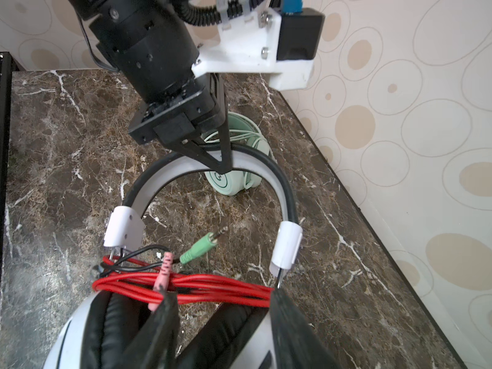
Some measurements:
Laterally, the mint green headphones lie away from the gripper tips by 0.6 inches to the right.
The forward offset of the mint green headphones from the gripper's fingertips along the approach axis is 11.5 inches.
